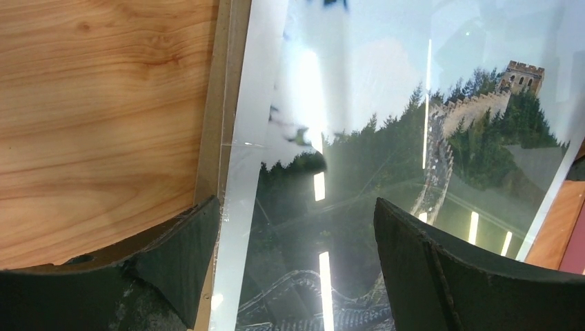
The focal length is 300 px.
The gap from the gripper tips to the plain brown backing board at (230, 29) is around 0.08 metres.
